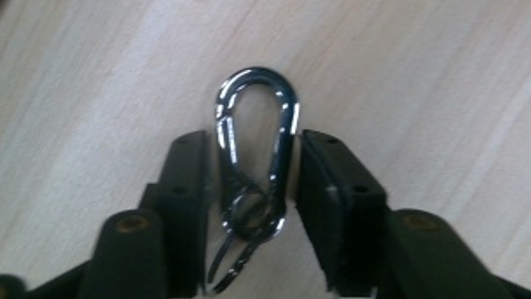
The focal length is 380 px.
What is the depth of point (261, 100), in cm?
11.0
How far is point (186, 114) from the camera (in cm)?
11.0
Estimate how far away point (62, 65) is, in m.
0.108
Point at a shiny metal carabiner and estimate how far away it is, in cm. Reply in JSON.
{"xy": [252, 205], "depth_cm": 9.4}
